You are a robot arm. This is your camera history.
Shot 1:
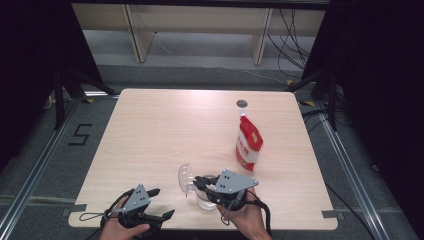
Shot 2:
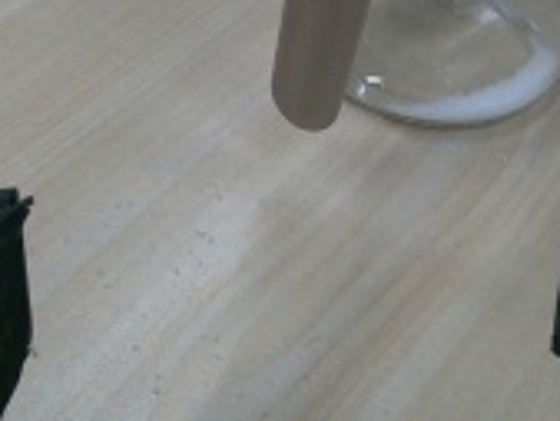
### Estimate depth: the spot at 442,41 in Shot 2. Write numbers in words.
Eighteen centimetres.

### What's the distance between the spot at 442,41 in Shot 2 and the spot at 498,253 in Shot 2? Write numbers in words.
Five centimetres.

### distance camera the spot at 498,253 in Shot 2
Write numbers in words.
Eighteen centimetres.

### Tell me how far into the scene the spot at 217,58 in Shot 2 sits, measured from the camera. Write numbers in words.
Twenty-one centimetres.

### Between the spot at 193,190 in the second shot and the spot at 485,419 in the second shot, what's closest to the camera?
The spot at 485,419 in the second shot.

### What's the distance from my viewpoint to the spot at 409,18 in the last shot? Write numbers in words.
Eighteen centimetres.

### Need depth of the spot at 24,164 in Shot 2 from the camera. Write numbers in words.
Eighteen centimetres.

